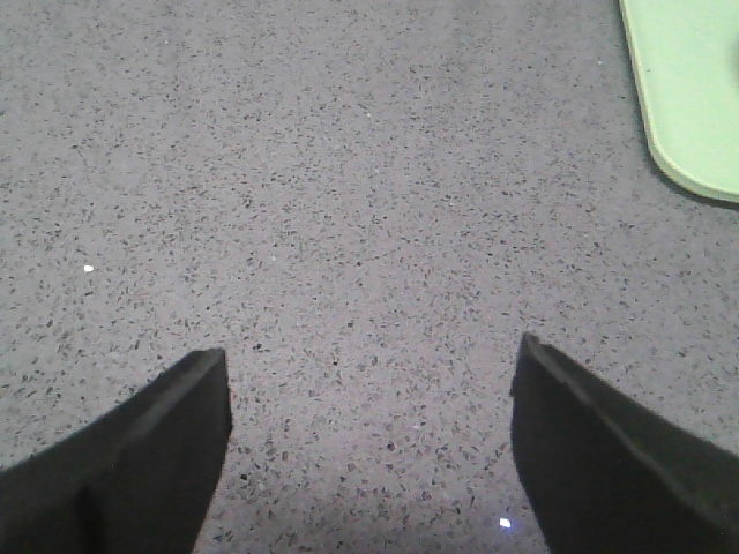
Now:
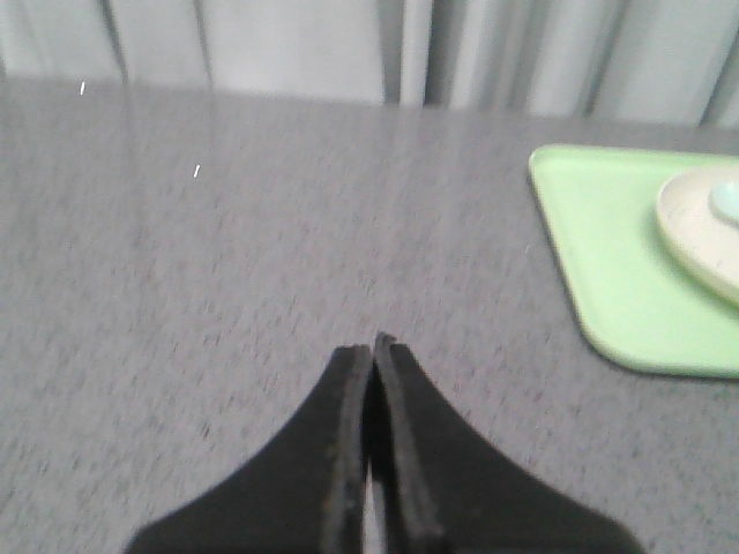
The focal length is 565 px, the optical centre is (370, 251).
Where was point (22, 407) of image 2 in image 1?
[64, 165]
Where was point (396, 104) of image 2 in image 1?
out of view
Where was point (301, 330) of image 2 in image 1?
[348, 122]
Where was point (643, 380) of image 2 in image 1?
[704, 206]
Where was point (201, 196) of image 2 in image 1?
out of view
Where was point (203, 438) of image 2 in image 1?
[247, 213]
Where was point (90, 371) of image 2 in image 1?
[131, 137]
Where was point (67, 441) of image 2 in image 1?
[112, 201]
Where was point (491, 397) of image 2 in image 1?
[541, 207]
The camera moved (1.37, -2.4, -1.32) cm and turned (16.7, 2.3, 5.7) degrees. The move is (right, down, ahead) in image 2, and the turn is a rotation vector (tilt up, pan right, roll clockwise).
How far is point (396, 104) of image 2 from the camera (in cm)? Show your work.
In image 1: out of view, so can't triangulate
Depth by eye ≈ 64.3 cm
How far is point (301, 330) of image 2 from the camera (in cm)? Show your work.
In image 1: (348, 122)
Lens distortion: small
With the camera's turn undone = (348, 122) rotated by (-16.7, -2.3, -5.7) degrees = (322, 292)
Parallax in y = 292 − 330 = -38 px
Pixels from centre = 292 − 251 = 41 px
Depth = (focal length × move down − pixels from centre × move ahead) ÷ parallax = (565 × (-2.4) − 41 × (-1.32)) ÷ (-38) = (-1356 − (-54.12)) ÷ (-38) = -1301.88 ÷ (-38) = 34.3 cm
